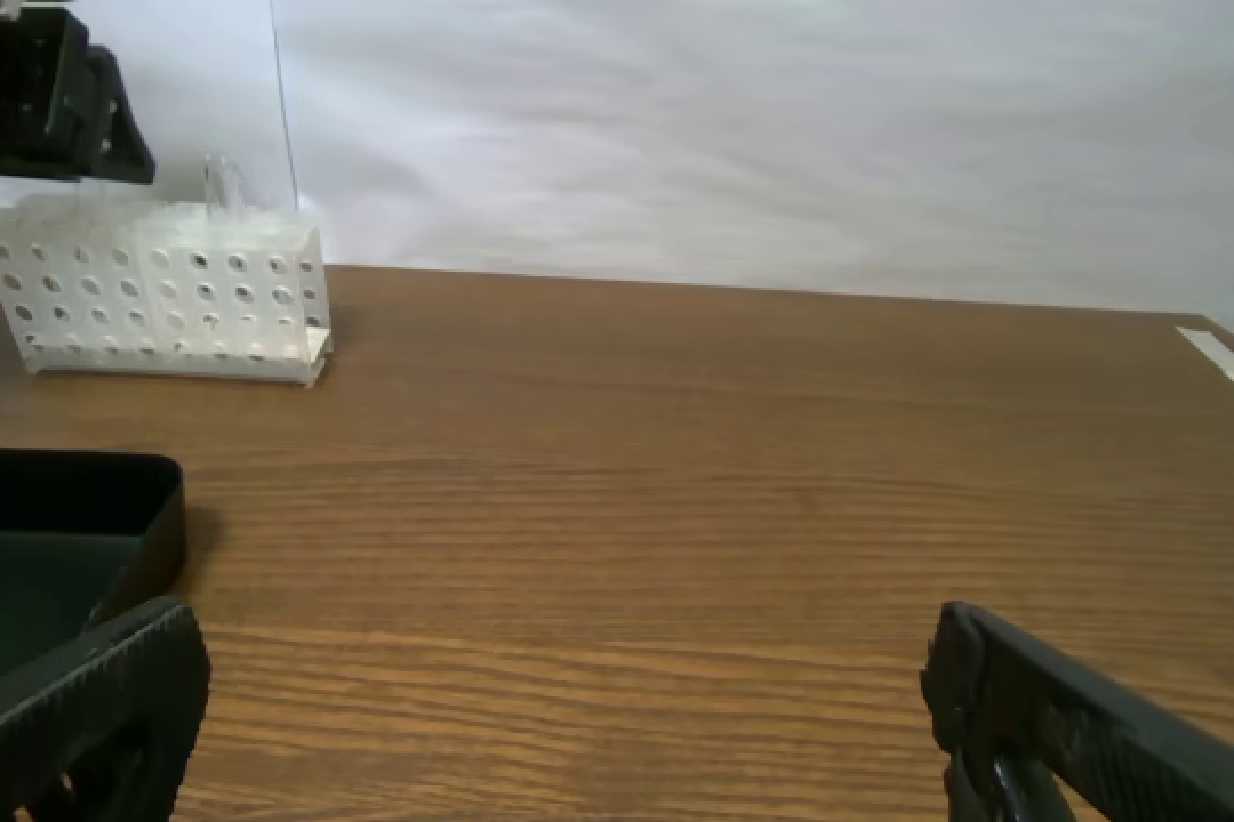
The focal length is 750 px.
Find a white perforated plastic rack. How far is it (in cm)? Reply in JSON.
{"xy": [147, 286], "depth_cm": 43.2}
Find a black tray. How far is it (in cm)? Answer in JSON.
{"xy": [1, 544], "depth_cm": 33.4}
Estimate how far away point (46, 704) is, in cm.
7.3
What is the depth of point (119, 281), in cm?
43.0
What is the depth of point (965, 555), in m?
0.370
